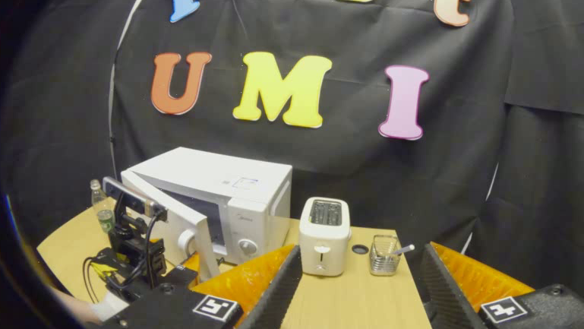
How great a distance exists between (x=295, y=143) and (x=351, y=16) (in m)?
0.616

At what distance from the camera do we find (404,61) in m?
0.754

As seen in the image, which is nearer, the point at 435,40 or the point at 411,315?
the point at 411,315

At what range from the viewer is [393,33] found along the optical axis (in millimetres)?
728

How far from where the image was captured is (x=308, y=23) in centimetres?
79.5

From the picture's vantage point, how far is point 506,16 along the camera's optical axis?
1.714 feet

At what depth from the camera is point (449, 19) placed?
0.636 metres

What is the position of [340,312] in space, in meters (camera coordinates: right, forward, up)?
(0.084, 0.460, -0.394)

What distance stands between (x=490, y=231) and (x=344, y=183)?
0.671m

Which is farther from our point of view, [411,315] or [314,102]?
[314,102]

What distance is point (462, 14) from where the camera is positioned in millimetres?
609

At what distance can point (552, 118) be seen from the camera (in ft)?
1.344

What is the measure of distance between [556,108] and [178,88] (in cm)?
141.1

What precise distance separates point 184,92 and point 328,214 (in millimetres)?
784

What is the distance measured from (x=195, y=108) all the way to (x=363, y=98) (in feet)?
2.229

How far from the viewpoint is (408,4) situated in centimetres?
67.2

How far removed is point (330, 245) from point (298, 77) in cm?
68.2

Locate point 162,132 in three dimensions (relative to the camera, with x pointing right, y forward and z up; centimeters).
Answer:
(-58.1, 94.0, 14.4)

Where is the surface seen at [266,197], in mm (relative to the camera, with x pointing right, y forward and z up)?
(-60, 538, -82)

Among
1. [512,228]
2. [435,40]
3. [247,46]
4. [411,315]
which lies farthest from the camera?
[247,46]

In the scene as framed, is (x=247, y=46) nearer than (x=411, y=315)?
No

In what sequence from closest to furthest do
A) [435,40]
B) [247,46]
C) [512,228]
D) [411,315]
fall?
[411,315]
[512,228]
[435,40]
[247,46]

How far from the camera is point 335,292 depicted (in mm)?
532
